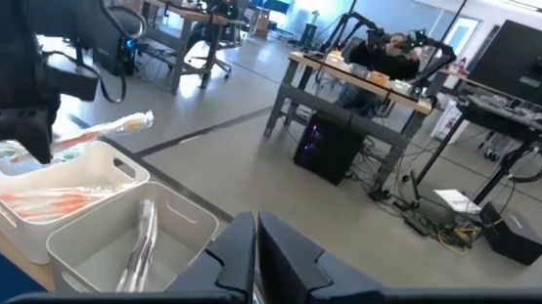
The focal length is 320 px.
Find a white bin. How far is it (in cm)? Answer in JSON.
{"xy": [91, 244], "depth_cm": 43.9}
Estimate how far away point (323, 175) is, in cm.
280.9
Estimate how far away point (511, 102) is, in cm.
242.6
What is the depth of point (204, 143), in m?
2.724
